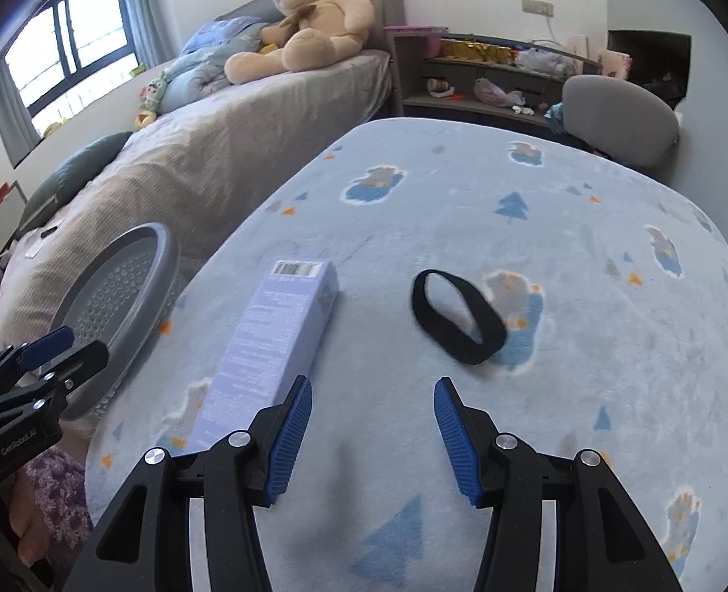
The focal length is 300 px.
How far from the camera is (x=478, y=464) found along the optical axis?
0.220 feet

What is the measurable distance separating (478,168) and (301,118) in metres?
0.761

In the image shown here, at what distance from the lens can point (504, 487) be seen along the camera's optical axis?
2.25 inches

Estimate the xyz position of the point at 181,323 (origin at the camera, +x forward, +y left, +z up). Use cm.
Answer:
(22.4, 15.9, -2.2)

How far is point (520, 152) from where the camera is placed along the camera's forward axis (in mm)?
343

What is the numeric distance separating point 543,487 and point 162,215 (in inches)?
29.02

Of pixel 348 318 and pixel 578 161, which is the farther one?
pixel 578 161

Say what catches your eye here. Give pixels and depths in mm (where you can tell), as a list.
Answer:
- grey perforated bin (115,313)
- long lilac carton (271,342): 160 mm

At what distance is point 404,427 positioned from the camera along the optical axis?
15.1cm

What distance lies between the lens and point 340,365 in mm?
181

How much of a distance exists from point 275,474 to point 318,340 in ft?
0.399

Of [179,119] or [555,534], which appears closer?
[555,534]

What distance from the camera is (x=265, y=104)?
0.696 metres

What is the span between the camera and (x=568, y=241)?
0.733ft

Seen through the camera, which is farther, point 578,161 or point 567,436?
point 578,161

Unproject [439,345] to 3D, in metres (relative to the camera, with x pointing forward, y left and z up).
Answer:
(0.180, -0.047, -0.030)

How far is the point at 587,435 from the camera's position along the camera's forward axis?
0.407ft

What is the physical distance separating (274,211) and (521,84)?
4.483 feet
